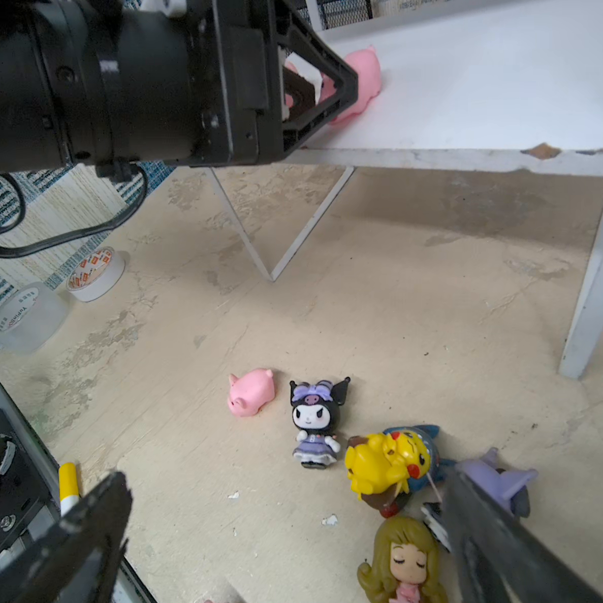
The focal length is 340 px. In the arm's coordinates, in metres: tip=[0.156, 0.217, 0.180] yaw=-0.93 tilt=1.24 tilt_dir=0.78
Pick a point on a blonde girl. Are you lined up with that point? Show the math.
Blonde girl: pixel (401, 567)
Where the gripper would land if it went straight down: (374, 568)
Error right in the image ≈ 0.015 m
Error up in the image ≈ 0.000 m
Image right, in the arm's axes = (cos(yaw), sin(yaw)) = (cos(-0.93), sin(-0.93)) = (0.598, -0.802)
Image up, in the arm's axes = (-sin(yaw), cos(yaw)) = (0.802, 0.598)
Move = error right · image right + error up · image up = 0.015 · (0.598, -0.802) + 0.000 · (0.802, 0.598) = (0.009, -0.012) m
Goal = tip + move = (0.156, 0.217) + (0.009, -0.012) = (0.165, 0.205) m
Distance to move = √(0.009² + (-0.012)²) = 0.015 m
Lined up (within 0.02 m)? 0.015 < 0.02, so yes
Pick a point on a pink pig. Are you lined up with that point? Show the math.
Pink pig: pixel (251, 393)
Where the gripper would land if it went straight down: (374, 568)
Error right in the image ≈ -0.085 m
Error up in the image ≈ 0.120 m
Image right, in the arm's axes = (cos(yaw), sin(yaw)) = (cos(-0.93), sin(-0.93)) = (0.598, -0.802)
Image up, in the arm's axes = (-sin(yaw), cos(yaw)) = (0.802, 0.598)
Move = error right · image right + error up · image up = -0.085 · (0.598, -0.802) + 0.120 · (0.802, 0.598) = (0.045, 0.140) m
Goal = tip + move = (0.156, 0.217) + (0.045, 0.140) = (0.201, 0.357) m
Distance to move = √(0.045² + 0.140²) = 0.147 m
Lined up (within 0.02 m)? 0.147 ≥ 0.02, so no
